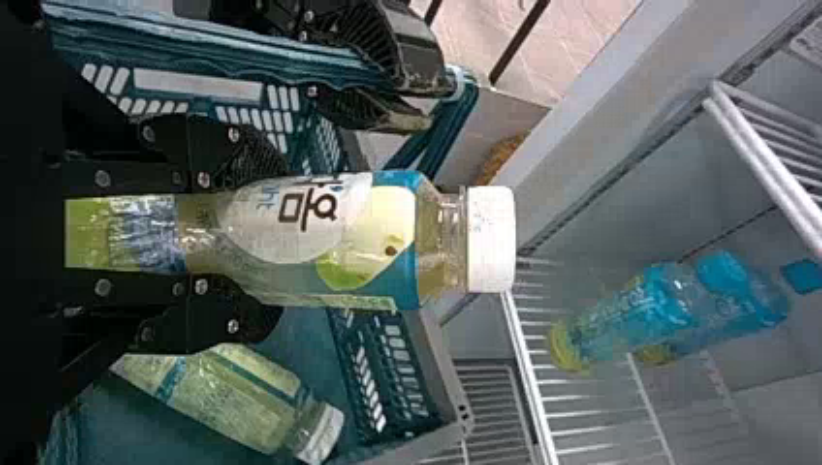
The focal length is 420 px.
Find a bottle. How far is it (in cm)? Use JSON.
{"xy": [349, 241], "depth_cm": 14.2}
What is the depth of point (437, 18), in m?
1.35
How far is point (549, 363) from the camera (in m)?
0.48
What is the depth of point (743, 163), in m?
0.44
